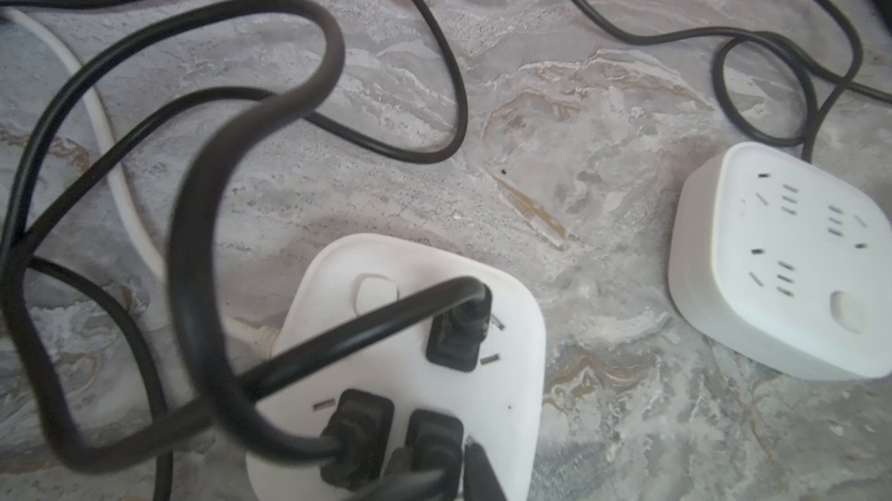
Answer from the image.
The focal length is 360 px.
Which direction, as seen by the camera, would carry the black plug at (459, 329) toward the white square power strip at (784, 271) rather than away from it: right or left?
Right.
To drag the white square power strip away from the centre of the photo, which way should it be pulled, right or left?
Right.
